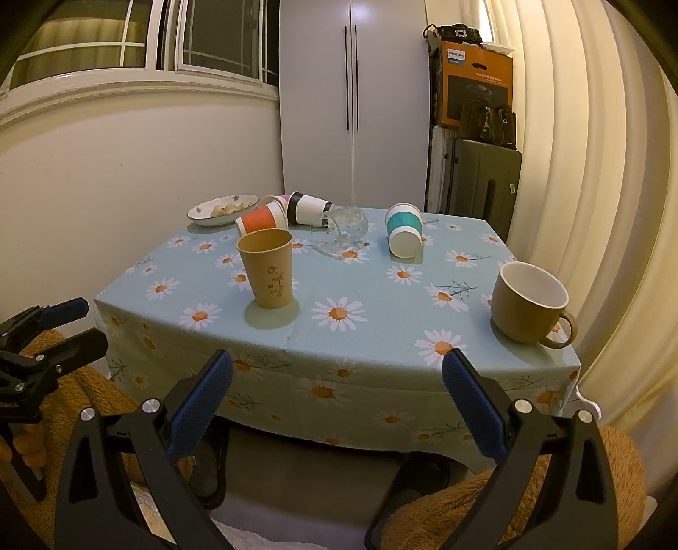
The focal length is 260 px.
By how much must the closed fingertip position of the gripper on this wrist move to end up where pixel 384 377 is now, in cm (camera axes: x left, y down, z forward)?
(-5.0, 6.5, 13.0)

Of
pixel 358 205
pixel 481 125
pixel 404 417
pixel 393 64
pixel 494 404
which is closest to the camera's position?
pixel 494 404

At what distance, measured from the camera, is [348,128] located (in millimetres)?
1530

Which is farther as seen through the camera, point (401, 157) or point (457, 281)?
point (401, 157)

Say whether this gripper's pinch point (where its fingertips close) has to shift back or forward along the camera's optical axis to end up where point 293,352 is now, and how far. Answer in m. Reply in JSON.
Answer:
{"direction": "forward", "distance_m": 0.144}

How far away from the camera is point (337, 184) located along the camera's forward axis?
5.789 ft

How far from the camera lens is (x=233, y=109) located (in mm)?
1084

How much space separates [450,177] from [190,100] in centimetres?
133.3

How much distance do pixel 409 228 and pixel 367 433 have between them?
0.334 meters

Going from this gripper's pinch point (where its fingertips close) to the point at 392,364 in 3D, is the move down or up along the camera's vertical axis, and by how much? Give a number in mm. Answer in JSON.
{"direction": "down", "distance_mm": 50}

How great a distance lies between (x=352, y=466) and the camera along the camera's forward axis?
502 millimetres

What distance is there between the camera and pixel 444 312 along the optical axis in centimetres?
31.9

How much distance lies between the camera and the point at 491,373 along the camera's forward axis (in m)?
0.233

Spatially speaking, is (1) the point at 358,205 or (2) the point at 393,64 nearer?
(2) the point at 393,64

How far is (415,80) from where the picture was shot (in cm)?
124.7

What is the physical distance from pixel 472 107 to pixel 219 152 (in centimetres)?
127.5

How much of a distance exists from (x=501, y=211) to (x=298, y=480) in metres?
1.421

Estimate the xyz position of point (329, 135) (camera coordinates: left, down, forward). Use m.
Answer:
(0.043, -0.993, 1.579)

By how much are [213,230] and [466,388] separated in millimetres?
639

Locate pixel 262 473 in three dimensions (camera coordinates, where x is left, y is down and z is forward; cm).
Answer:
(17.6, 46.1, 47.9)

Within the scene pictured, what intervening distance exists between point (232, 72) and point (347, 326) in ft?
4.992

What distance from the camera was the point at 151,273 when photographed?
42.3cm

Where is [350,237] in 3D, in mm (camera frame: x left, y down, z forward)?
(-27, -80, 474)

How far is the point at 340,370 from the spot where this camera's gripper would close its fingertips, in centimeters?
15.1

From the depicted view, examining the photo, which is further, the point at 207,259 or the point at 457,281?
the point at 207,259

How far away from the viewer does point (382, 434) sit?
0.334 metres

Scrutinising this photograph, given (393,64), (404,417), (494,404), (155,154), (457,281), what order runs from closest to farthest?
1. (494,404)
2. (404,417)
3. (457,281)
4. (155,154)
5. (393,64)
